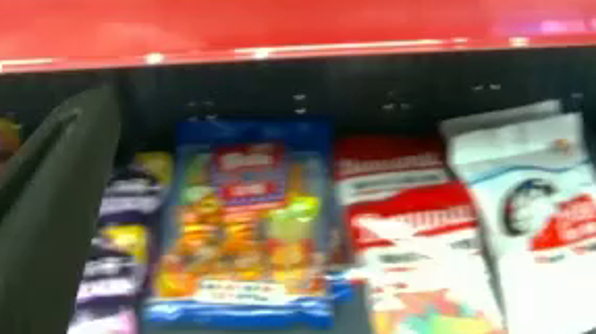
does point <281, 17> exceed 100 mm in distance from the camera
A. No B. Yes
B
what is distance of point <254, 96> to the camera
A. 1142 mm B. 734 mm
B
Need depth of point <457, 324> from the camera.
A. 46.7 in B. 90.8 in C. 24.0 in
C
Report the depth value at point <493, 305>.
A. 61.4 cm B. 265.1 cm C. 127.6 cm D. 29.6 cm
A
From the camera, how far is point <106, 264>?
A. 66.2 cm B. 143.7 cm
A
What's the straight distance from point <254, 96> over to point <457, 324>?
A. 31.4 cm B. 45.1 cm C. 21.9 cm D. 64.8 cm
A
